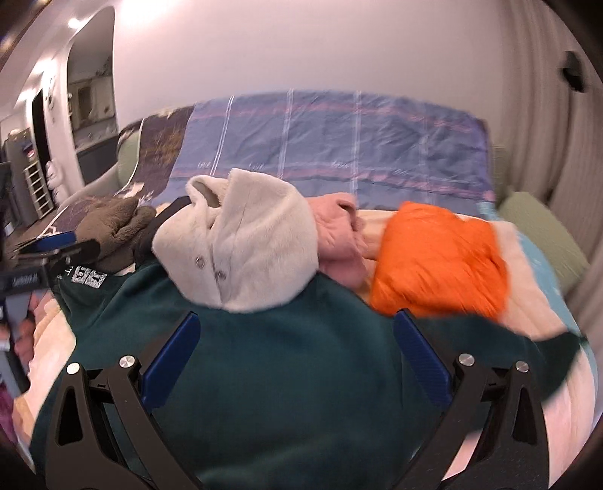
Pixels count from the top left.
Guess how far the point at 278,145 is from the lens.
93.9 centimeters
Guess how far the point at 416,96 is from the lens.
89.6 centimeters
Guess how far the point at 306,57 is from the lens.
88.9 centimeters
